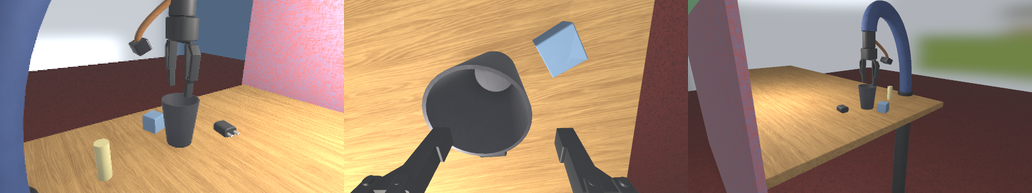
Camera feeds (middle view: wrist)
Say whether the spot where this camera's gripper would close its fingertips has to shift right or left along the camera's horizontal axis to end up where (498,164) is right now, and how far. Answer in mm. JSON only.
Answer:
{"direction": "left", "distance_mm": 24}

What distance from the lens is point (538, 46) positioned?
0.540 ft

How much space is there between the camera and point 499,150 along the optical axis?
14.5 cm

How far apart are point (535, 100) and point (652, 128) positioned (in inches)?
53.35

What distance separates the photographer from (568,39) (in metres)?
0.16

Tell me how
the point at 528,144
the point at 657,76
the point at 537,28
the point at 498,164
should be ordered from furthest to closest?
the point at 657,76, the point at 498,164, the point at 528,144, the point at 537,28

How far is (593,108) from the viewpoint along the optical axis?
0.25m

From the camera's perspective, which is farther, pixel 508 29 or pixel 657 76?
pixel 657 76

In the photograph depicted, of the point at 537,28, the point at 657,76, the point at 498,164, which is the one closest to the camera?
the point at 537,28

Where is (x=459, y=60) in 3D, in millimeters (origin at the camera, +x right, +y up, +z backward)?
(-77, 49, -216)

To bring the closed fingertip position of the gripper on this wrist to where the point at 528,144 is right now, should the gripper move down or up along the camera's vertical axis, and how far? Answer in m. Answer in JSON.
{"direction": "down", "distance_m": 0.057}

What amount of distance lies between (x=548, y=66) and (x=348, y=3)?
24.6 centimetres

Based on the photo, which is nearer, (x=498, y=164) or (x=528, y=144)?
(x=528, y=144)

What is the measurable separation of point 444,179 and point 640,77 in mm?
403

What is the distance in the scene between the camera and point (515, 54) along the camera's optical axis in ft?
0.69

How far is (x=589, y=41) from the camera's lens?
0.20 m

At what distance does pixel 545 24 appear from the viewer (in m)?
0.19

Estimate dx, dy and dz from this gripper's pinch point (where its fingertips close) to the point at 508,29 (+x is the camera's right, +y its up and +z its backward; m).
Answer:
(0.000, 0.114, -0.079)

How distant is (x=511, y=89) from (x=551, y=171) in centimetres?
21.1

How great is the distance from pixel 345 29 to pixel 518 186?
15.16 inches

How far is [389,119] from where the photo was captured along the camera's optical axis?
0.861 ft

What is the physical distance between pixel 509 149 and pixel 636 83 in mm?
212

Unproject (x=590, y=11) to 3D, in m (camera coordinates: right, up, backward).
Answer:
(0.089, 0.101, -0.187)

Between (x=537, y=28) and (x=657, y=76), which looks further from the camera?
(x=657, y=76)

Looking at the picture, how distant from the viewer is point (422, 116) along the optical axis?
0.851 feet

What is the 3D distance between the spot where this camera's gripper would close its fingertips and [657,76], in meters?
1.24

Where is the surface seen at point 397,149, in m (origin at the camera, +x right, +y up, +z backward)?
(-0.221, -0.099, -0.295)
